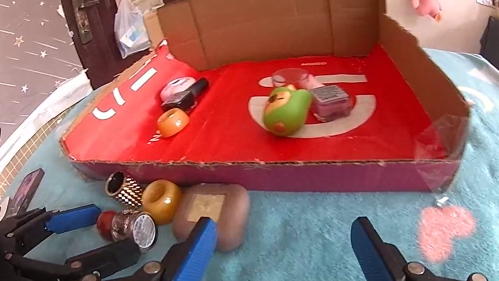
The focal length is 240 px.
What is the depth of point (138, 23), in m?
0.816
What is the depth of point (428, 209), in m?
0.138
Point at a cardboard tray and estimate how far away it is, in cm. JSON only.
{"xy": [325, 19], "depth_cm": 29.8}
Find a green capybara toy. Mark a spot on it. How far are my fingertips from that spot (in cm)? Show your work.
Where the fingertips would meet: at (284, 224), depth ~ 12.9 cm
Green capybara toy: at (286, 109), depth ~ 18.8 cm
Ahead = object depth - fingertip depth = 18.8 - 12.9 = 5.9 cm
Right of the fingertips ~ 0.3 cm
Down from the fingertips ~ -7.6 cm
Distance = sqrt(ahead**2 + right**2 + down**2) = sqrt(5.9**2 + 0.3**2 + (-7.6)**2) = 9.6 cm
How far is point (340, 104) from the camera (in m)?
0.211
